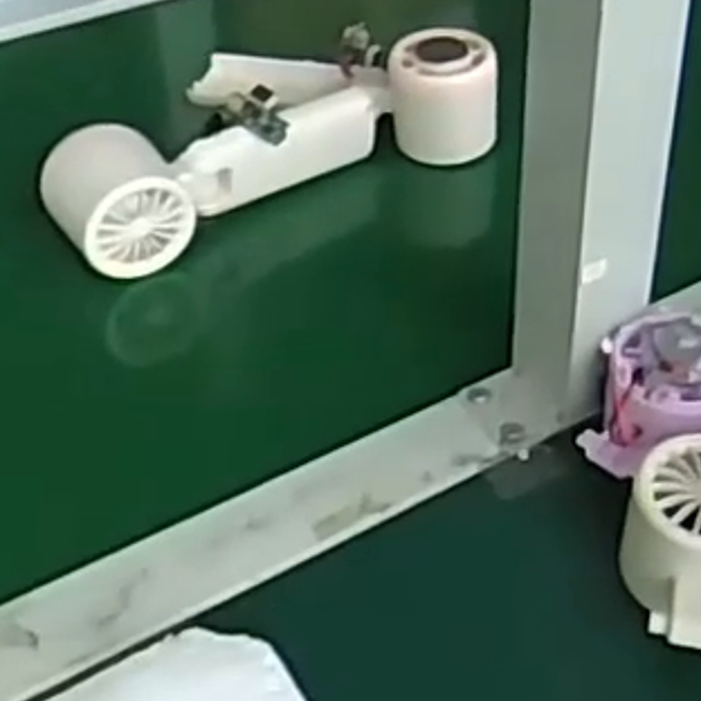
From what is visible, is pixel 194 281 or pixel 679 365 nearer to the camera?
pixel 679 365

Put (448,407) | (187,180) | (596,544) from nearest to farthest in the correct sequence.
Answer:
(596,544) < (448,407) < (187,180)

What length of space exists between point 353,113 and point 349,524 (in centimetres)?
23.8

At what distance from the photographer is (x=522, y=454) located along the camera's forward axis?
53.5 centimetres

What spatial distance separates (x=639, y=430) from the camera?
1.631 ft

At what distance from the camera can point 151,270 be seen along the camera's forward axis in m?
0.63

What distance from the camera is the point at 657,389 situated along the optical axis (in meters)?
0.49

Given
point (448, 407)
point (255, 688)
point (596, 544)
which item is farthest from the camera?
point (448, 407)

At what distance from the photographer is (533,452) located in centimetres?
53.3

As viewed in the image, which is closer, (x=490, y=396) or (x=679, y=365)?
(x=679, y=365)

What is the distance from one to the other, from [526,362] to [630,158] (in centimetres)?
12.2

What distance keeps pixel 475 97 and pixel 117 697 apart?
1.071 feet

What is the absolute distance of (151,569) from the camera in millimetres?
506

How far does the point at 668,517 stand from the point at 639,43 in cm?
16.6

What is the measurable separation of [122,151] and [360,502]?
216mm

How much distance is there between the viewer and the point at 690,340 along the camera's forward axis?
0.49m

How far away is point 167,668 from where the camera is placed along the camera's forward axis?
46.0 cm

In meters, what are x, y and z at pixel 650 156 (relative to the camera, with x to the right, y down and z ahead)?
(0.110, -0.071, 0.469)

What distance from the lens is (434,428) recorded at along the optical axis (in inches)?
21.51

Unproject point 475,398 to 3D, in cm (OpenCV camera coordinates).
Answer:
(5.3, 2.0, 55.4)

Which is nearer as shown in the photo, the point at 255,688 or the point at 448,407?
the point at 255,688

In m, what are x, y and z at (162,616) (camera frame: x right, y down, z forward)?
(-0.066, 0.095, 0.490)

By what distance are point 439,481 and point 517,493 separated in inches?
1.24
